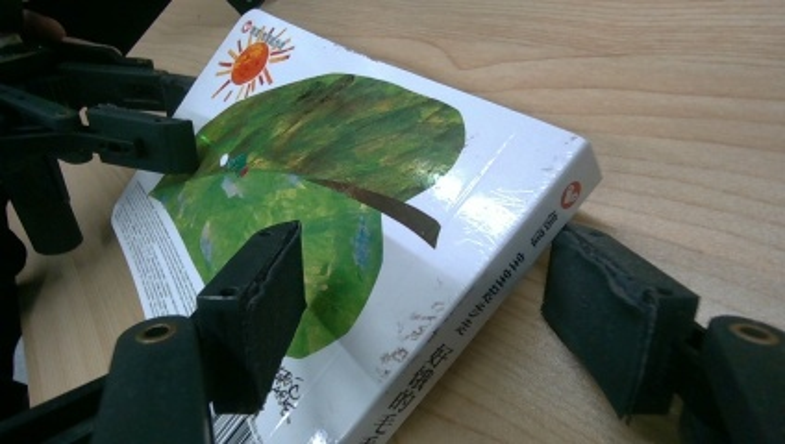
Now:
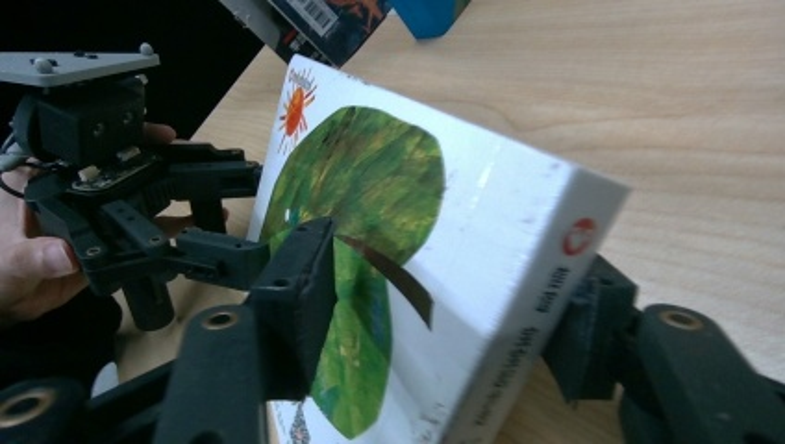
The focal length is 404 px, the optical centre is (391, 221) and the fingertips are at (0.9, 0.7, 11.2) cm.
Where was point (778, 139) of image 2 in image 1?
[708, 80]
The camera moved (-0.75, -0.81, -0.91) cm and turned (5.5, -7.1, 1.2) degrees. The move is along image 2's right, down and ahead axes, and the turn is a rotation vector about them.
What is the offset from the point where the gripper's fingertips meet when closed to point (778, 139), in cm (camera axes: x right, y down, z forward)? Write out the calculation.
Same point in image 1: (708, 80)
Lens distortion: small
Corrected for the turn = (708, 80) rotated by (-5.5, 7.1, -1.2) degrees = (783, 101)
Shift in y = 101 - 139 = -38 px
Pixels from centre = 101 - 221 = -120 px
Depth = (focal length * move down - pixels from centre * move ahead) / shift = (404 * (-0.81) - (-120) * (-0.91)) / (-38) = (-327.24 - 109.2) / (-38) = -436.44 / (-38) = 11.5 cm
Right of the camera = (x - centre x) * depth / focal length = (778 - 391) * 11.5 / 404 = 11.0 cm
Down from the camera = (y - centre y) * depth / focal length = (139 - 221) * 11.5 / 404 = -2.3 cm
Offset = (right, down, depth) - fingertips = (11.0, -2.3, 11.5) - (0.9, 0.7, 11.2) = (10.1, -3.0, 0.3) cm
Would the fingertips close on that exact spot? no
